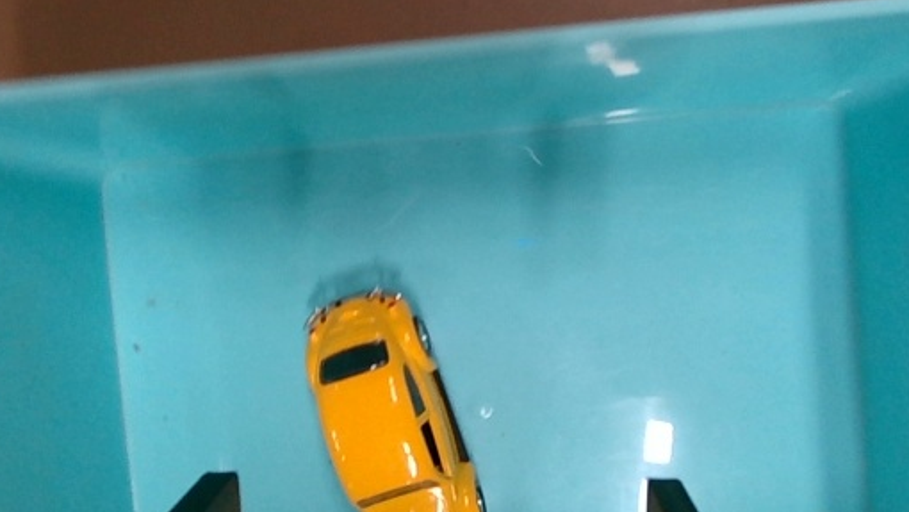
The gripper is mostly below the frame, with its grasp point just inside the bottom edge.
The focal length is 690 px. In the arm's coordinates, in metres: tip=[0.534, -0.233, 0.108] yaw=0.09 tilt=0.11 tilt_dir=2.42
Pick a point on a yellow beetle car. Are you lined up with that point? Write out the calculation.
Yellow beetle car: at (396, 448)
Going straight down, the gripper lands at: (485, 379)
Gap right in the image ≈ -0.029 m
Gap up in the image ≈ -0.017 m
Image right, in the arm's axes = (cos(yaw), sin(yaw)) = (cos(0.09), sin(0.09)) = (0.996, 0.090)
Image up, in the arm's axes = (-sin(yaw), cos(yaw)) = (-0.090, 0.996)
Move = gap right × image right + gap up × image up = -0.029 × (0.996, 0.090) + (-0.017) × (-0.090, 0.996) = (-0.027, -0.020) m
New position = tip + move = (0.534, -0.233) + (-0.027, -0.020) = (0.507, -0.253) m
Distance to move = √((-0.027)² + (-0.020)²) = 0.034 m
Lined up (within 0.02 m)? 0.034 ≥ 0.02, so no
